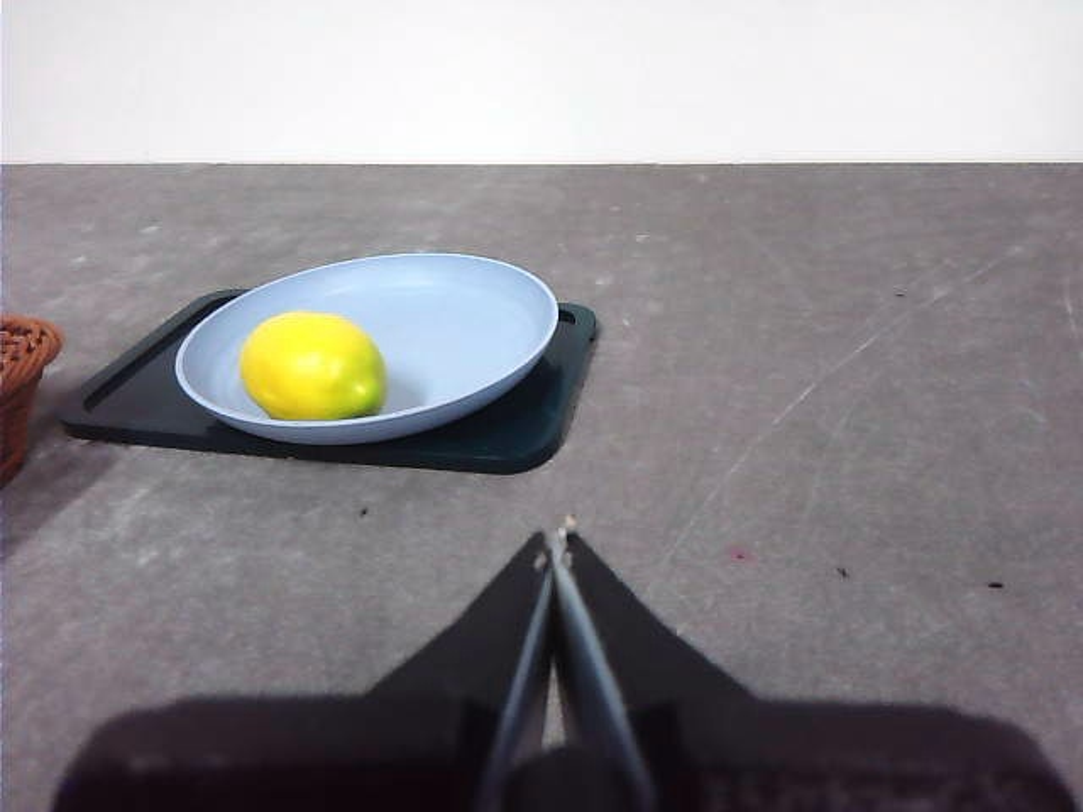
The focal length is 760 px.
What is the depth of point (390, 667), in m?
0.263
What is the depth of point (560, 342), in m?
0.445
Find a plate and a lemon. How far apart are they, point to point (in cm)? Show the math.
Plate: at (461, 325), depth ≈ 45.3 cm
Lemon: at (310, 364), depth ≈ 33.7 cm
Difference across the image ≈ 6.0 cm
Depth difference = 45.3 − 33.7 = 11.6 cm
Total distance = √(difference across the image² + depth difference²) = √(6.0² + 11.6²) = 13.1 cm
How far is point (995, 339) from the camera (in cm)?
42.7
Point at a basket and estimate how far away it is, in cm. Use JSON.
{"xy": [31, 339], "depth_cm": 35.4}
